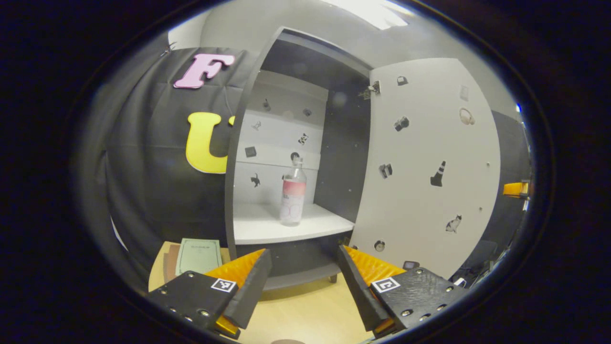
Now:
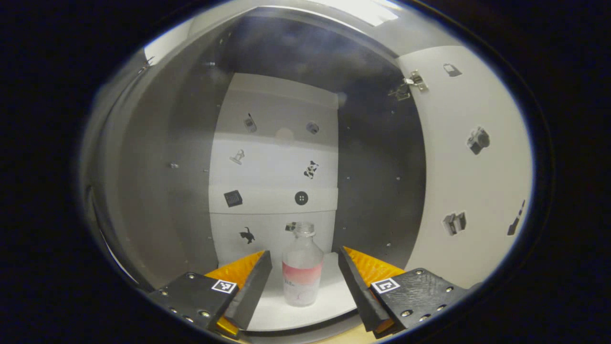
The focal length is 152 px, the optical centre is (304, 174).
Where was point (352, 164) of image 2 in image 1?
[330, 138]
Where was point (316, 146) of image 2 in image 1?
[309, 125]
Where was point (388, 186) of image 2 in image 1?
[350, 151]
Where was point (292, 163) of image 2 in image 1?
[291, 133]
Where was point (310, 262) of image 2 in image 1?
[298, 178]
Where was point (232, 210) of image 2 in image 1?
[248, 160]
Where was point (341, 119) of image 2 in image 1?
[328, 108]
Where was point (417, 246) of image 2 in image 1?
[365, 187]
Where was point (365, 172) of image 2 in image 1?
[338, 143]
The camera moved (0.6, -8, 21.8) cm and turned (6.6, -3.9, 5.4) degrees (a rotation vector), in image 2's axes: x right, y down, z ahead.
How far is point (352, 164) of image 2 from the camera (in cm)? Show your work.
Match in image 1: (330, 138)
Lens distortion: too large to triangulate
Depth by eye ≈ 41.9 cm
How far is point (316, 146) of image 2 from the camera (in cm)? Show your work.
Match in image 1: (309, 125)
Lens distortion: too large to triangulate
Depth by eye ≈ 44.8 cm
